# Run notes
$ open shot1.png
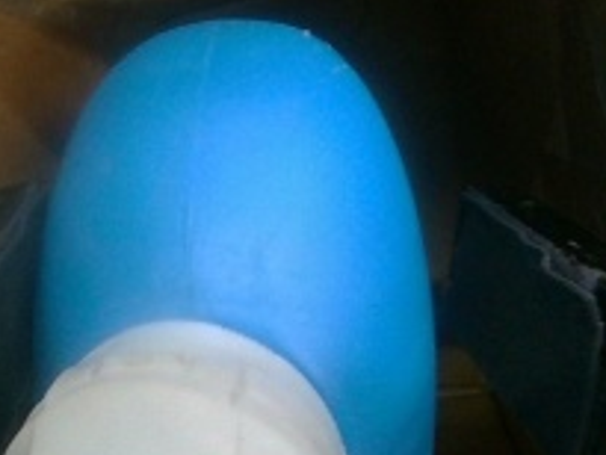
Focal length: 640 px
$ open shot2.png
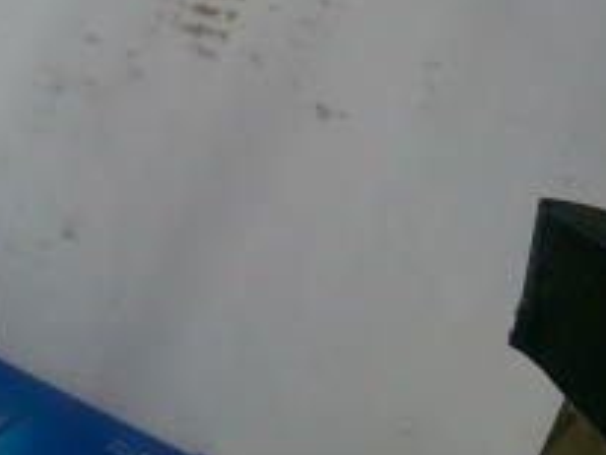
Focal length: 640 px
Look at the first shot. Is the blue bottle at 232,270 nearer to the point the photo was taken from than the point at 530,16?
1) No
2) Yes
2) Yes
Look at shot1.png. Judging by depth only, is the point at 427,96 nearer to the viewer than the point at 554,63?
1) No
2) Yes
1) No
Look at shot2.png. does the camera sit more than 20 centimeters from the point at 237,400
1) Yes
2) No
1) Yes
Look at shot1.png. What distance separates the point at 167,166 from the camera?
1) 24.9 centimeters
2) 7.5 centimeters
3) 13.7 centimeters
2) 7.5 centimeters
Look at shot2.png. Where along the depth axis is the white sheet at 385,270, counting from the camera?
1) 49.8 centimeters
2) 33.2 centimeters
2) 33.2 centimeters
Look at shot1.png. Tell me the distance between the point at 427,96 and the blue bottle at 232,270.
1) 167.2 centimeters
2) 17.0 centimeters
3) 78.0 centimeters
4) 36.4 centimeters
2) 17.0 centimeters
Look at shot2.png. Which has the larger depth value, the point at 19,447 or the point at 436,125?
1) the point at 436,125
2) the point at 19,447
1) the point at 436,125
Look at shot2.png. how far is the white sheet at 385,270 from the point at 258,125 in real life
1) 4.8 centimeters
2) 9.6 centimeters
2) 9.6 centimeters
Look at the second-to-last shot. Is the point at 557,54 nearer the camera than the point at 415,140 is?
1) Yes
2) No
1) Yes
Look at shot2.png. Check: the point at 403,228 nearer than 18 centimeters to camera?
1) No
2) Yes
1) No
